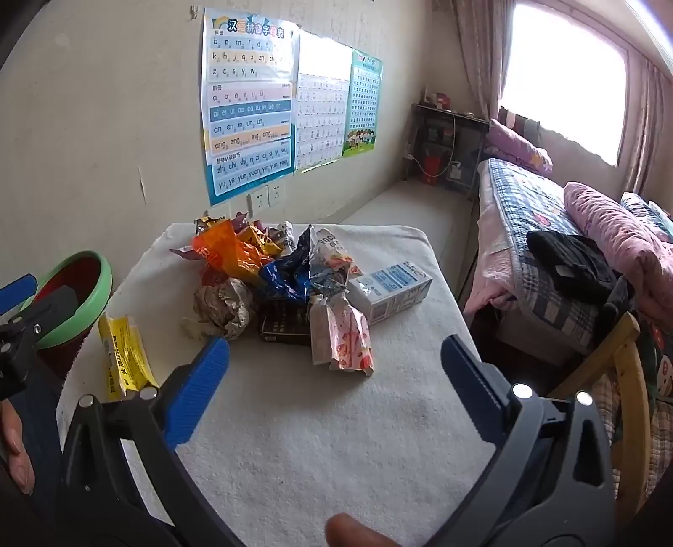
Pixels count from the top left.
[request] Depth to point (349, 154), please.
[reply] Its depth is about 128.1 centimetres.
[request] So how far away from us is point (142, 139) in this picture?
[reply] I'd estimate 41.6 centimetres.
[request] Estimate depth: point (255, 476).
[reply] Somewhere near 16.1 centimetres.
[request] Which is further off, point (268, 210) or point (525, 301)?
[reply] The more distant is point (268, 210).
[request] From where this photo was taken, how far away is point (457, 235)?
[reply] Roughly 146.8 centimetres from the viewpoint.
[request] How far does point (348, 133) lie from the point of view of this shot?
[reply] The camera is 119.3 centimetres from point (348, 133).
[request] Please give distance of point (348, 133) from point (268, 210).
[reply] 62.4 centimetres
